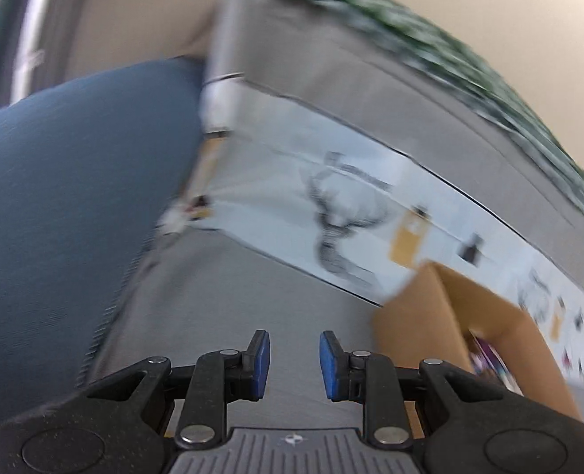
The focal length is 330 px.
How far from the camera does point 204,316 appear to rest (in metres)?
0.348

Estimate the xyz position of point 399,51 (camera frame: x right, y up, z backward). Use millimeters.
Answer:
(191, 340, -508)

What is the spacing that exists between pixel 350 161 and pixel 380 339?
1.044 ft

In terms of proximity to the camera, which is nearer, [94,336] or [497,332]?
[94,336]

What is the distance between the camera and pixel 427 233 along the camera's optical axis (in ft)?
2.103

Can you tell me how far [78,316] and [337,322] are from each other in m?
0.339

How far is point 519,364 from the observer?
45.1 centimetres

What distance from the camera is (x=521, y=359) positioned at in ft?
1.488

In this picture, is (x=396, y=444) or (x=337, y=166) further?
(x=337, y=166)

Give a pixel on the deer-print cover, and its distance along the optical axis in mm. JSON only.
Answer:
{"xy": [349, 210], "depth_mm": 595}

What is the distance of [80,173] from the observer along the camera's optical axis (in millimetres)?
184

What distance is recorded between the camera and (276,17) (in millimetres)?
475

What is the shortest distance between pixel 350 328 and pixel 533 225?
59.8 cm

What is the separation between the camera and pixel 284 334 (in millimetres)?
380

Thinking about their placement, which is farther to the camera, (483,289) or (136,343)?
(483,289)

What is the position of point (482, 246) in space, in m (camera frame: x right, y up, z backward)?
(0.433, -0.016, -0.665)

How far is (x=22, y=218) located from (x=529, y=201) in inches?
35.22

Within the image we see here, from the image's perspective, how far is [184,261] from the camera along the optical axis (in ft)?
1.303
